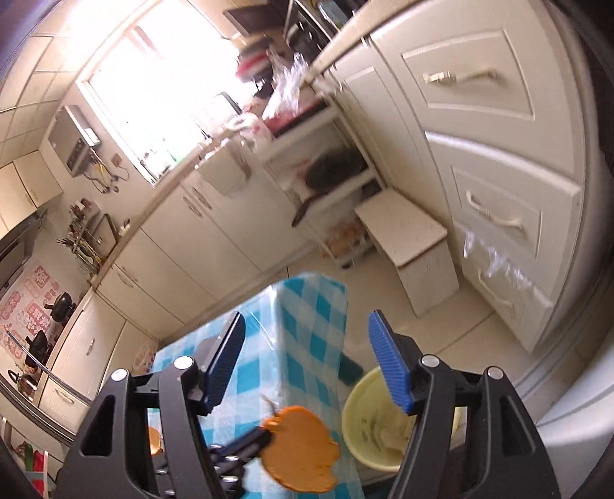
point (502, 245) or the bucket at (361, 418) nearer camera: point (502, 245)
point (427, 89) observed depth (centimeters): 26.1
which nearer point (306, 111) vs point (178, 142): point (306, 111)
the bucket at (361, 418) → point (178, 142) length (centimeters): 180.2
